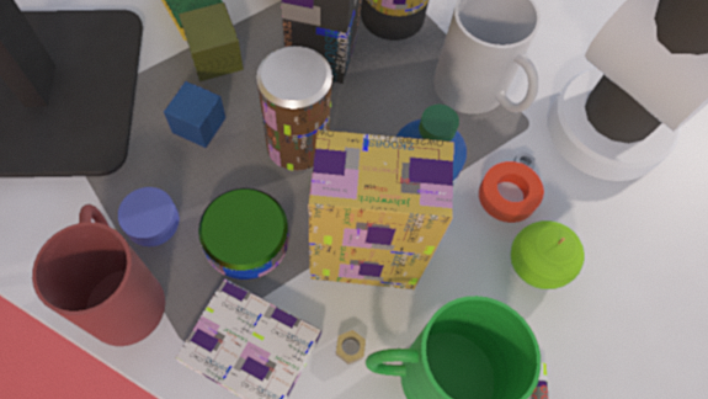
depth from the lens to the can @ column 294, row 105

50.4 cm

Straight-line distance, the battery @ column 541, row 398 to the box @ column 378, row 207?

24.4 cm

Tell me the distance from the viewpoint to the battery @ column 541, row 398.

51.4 cm

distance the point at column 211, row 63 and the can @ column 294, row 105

17.9 cm

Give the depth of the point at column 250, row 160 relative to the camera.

61.4 cm

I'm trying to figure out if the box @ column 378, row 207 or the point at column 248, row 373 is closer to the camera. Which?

the box @ column 378, row 207

